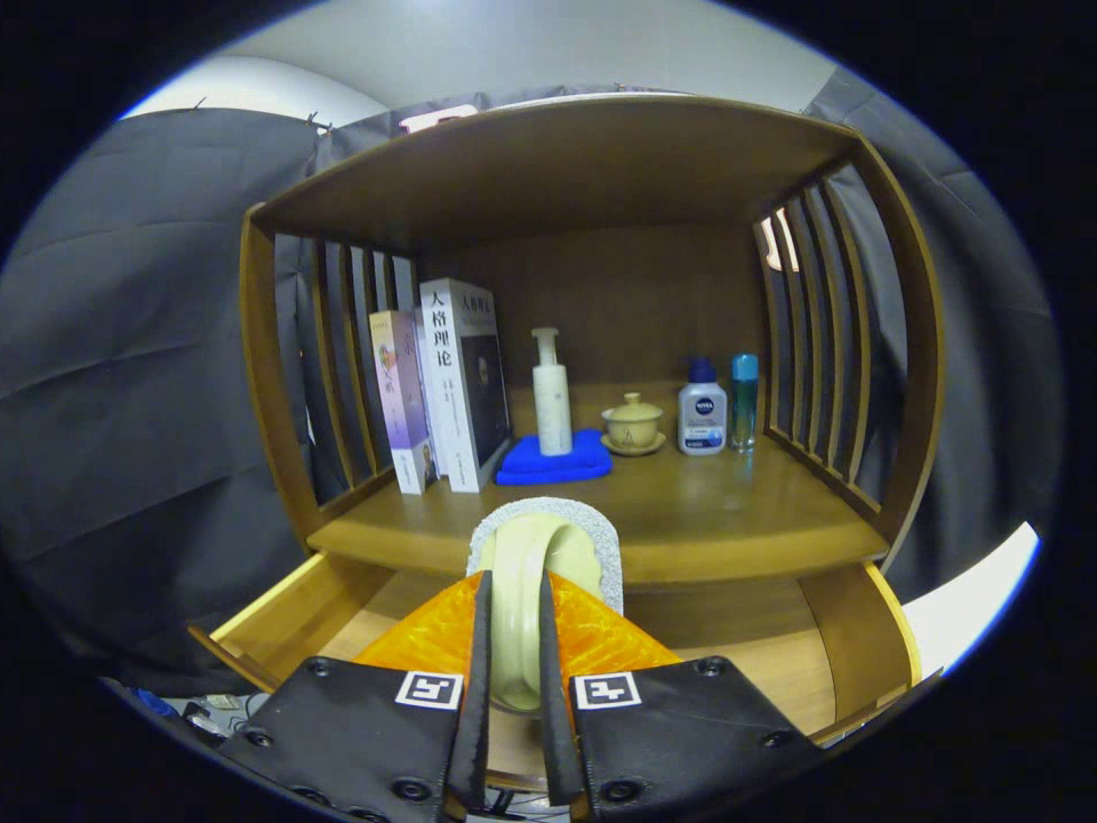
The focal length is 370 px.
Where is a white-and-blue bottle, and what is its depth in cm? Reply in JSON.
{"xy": [699, 398], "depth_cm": 41.8}
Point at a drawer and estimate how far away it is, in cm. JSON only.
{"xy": [309, 615], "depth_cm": 27.7}
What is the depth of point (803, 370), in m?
0.356
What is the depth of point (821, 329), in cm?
29.8
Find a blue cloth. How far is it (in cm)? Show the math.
Pixel: (527, 470)
Endpoints: (502, 464), (608, 452)
Span in pixels = √((608 − 502)² + (464 − 452)²) = 107 px
Actual span ≈ 12.3 cm
Distance = focal length × actual span ÷ span in pixels = 370 × 12.3 ÷ 107 = 42.5 cm
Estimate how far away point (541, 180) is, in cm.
29.9
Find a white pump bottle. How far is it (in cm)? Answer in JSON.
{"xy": [552, 390], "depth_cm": 45.4}
